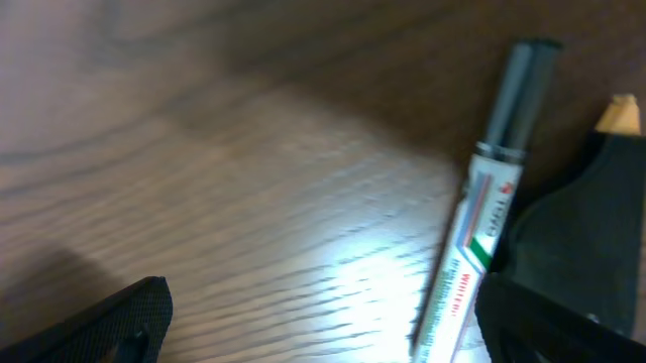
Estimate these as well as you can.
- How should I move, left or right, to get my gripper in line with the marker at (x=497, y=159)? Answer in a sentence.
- With the gripper as reference, the marker at (x=497, y=159) sits to the right.
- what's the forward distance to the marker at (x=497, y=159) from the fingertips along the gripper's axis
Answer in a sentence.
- Projected onto the approach axis, the distance from the fingertips to the marker at (x=497, y=159) comes to 28 mm.
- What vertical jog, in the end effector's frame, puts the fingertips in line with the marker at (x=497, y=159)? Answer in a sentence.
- In the tool frame, the up-or-down offset from the tool line to the marker at (x=497, y=159) is 33 mm up.
